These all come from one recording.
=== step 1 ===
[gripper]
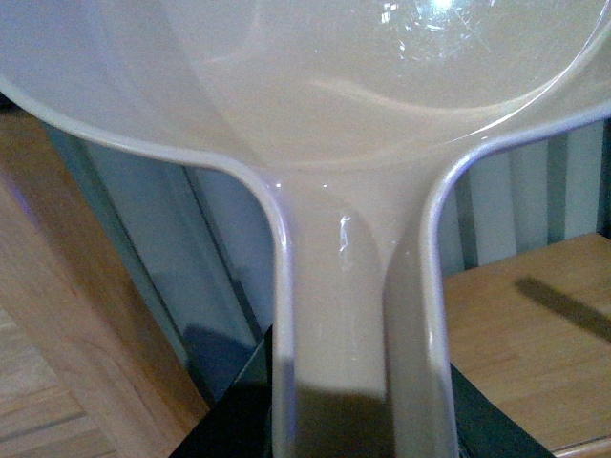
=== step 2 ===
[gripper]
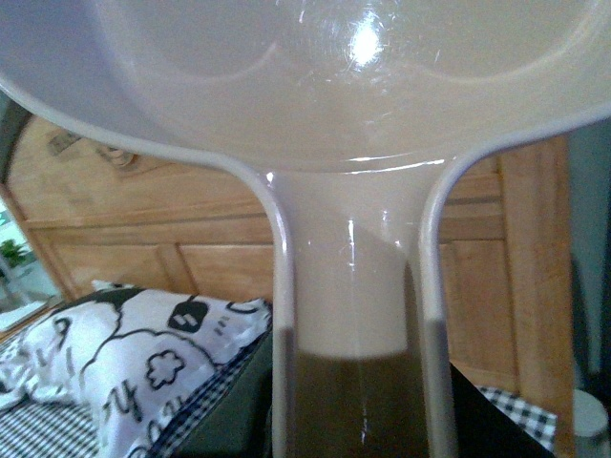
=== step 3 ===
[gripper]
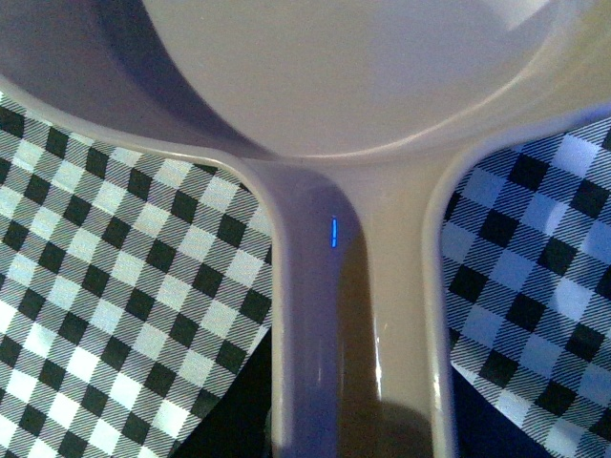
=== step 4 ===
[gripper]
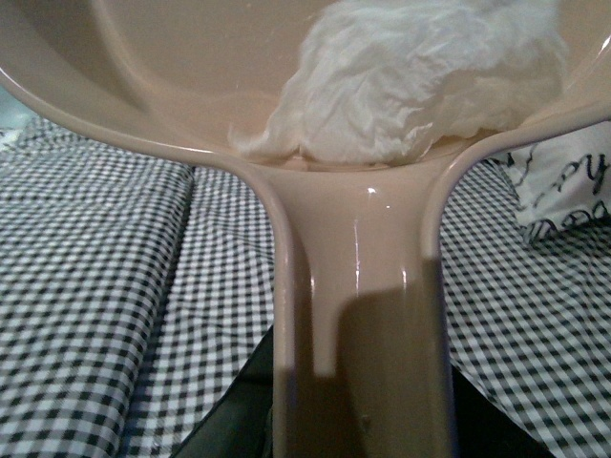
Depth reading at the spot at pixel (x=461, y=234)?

Depth: 0.717 metres.

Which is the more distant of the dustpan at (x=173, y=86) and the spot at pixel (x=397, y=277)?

The dustpan at (x=173, y=86) is further.

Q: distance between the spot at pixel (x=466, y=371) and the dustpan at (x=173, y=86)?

approx 0.471 metres

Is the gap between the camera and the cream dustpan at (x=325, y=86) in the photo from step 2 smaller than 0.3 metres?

Yep.

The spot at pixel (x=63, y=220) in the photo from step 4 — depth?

About 0.649 metres.

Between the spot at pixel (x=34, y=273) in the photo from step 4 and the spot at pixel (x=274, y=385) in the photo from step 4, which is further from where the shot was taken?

The spot at pixel (x=34, y=273) in the photo from step 4 is more distant.

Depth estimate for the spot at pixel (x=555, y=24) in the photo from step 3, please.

Roughly 0.126 metres.

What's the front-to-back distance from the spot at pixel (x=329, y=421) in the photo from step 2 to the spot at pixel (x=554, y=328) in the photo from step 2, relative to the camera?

0.373 metres behind.

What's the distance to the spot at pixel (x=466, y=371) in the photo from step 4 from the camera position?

It's about 0.474 metres away.

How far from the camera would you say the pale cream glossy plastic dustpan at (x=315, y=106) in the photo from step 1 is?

0.147 metres from the camera.

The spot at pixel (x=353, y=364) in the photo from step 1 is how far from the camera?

Somewhere near 0.076 metres.

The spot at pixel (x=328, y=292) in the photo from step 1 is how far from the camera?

It's about 0.081 metres away.

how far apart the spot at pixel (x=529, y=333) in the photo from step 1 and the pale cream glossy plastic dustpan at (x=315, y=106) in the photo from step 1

Looks like 0.645 metres.

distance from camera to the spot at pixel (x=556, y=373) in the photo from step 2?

Approximately 0.471 metres.

